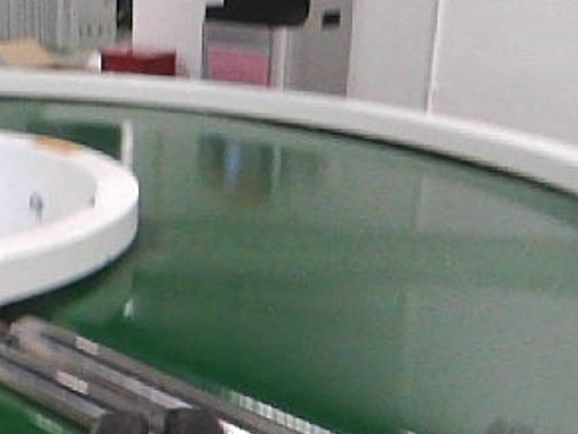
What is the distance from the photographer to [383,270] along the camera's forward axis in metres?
0.837

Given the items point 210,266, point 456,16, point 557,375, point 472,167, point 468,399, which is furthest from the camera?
point 456,16

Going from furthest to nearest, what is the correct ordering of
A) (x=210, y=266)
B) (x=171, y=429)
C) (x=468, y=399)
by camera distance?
(x=210, y=266) → (x=468, y=399) → (x=171, y=429)

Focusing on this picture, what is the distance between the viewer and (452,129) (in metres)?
1.302

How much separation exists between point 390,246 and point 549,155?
354 mm

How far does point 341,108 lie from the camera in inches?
56.94

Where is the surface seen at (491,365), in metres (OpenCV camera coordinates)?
(0.130, 0.097, 0.660)

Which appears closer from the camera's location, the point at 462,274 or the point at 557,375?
the point at 557,375

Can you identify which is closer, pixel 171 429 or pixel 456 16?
pixel 171 429

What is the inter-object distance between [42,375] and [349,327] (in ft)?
0.740

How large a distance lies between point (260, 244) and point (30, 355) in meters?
0.309

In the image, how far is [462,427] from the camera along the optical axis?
0.573m

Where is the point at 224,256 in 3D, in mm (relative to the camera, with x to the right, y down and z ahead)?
(-55, 34, 846)

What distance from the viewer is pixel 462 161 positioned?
1.281 m

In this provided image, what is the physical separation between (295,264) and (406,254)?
11.0 cm

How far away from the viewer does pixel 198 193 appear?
3.456 feet

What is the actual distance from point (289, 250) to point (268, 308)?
0.143 m

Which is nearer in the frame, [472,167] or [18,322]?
[18,322]

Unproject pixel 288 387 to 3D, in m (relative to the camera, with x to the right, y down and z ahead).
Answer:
(0.000, 0.105, 0.603)

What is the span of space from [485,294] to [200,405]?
1.002ft

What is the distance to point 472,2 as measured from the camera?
355.7cm

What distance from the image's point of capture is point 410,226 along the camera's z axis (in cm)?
97.2

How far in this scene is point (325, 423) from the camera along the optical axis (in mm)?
564
